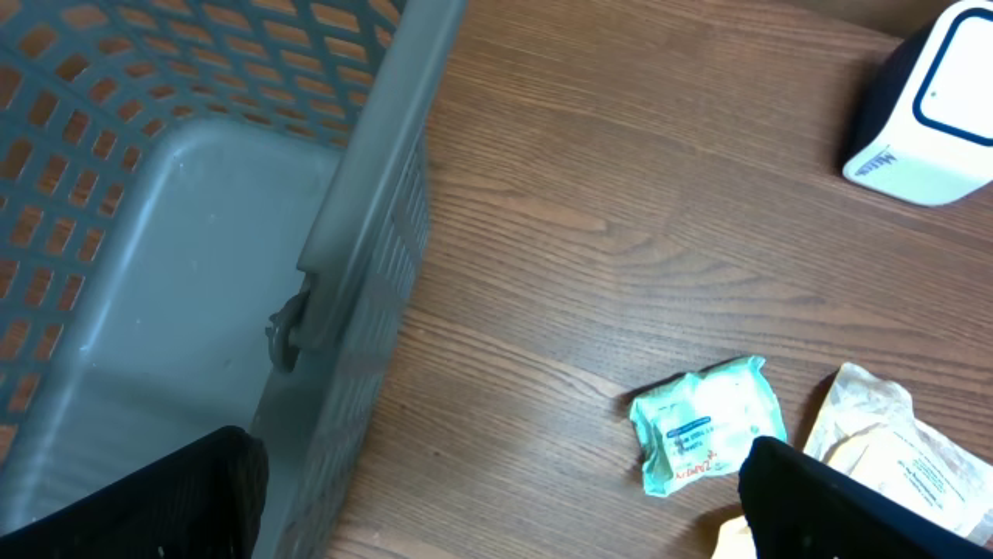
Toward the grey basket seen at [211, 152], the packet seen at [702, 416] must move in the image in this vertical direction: up.
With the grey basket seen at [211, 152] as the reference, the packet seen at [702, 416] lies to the right in the picture.
